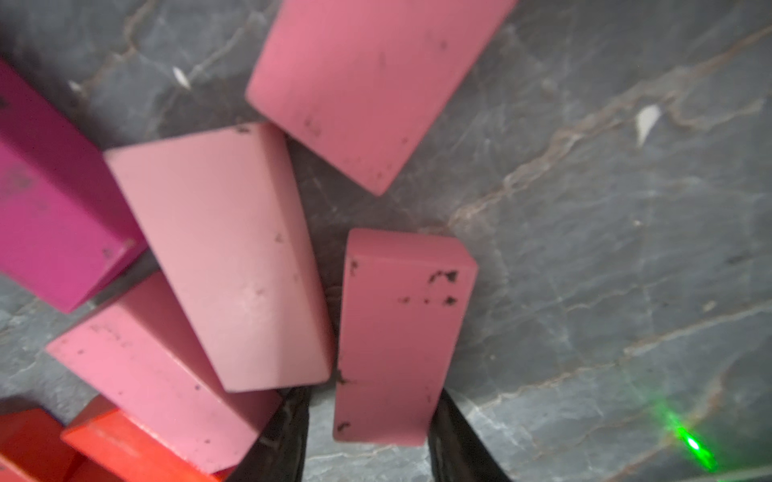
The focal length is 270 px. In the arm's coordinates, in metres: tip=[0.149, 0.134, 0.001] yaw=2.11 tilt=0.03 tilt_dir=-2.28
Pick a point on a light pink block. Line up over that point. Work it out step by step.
Light pink block: pixel (132, 348)
Going straight down, the gripper lands at: (373, 395)
Error right in the picture ≈ -0.059 m
Error up in the picture ≈ 0.036 m
Picture right, in the arm's axes = (cos(yaw), sin(yaw)) = (cos(2.11), sin(2.11)) = (-0.513, 0.858)
Picture up, in the arm's axes = (-sin(yaw), cos(yaw)) = (-0.858, -0.513)
Move = error right × picture right + error up × picture up = -0.059 × (-0.513, 0.858) + 0.036 × (-0.858, -0.513) = (-0.001, -0.069) m
Target = tip + move = (0.149, 0.134) + (-0.001, -0.069) = (0.148, 0.065) m
Distance to move = √((-0.001)² + (-0.069)²) = 0.069 m
Lined up before the move (within 0.02 m)? 0.069 ≥ 0.02, so no
